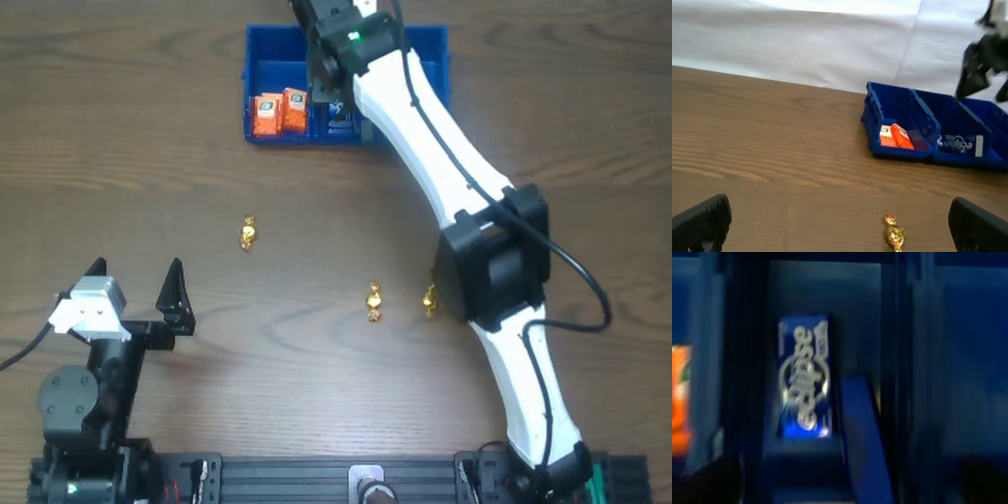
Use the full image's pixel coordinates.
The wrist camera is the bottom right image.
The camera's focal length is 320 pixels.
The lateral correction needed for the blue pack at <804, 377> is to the left.
